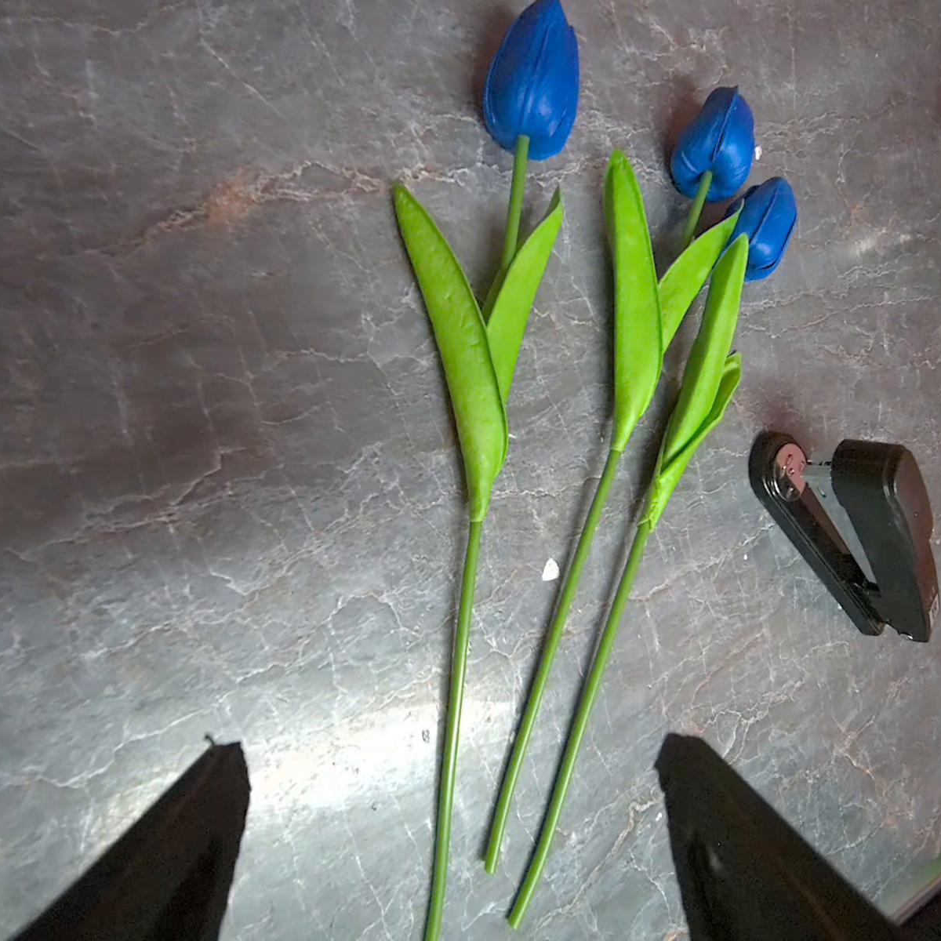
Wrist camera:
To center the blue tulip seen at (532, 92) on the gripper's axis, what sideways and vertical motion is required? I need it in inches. The gripper should go 1.0 inches to the right and 4.5 inches up.
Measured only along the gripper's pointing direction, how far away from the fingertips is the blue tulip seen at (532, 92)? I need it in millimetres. Looks like 153 millimetres.
